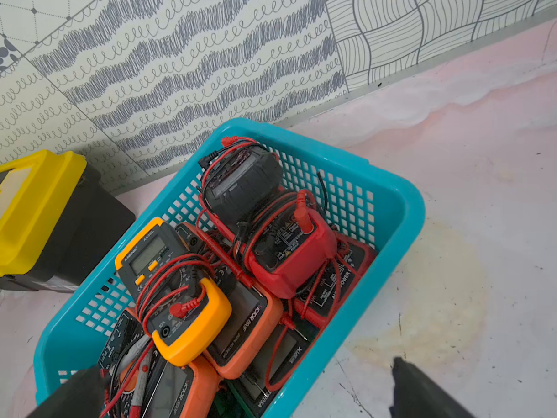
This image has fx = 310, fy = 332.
sideways move needed to align with the yellow-lidded black toolbox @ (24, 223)? [m]
Left: 0.281 meters
I need to center on the basket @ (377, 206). Shift left or right?
Right
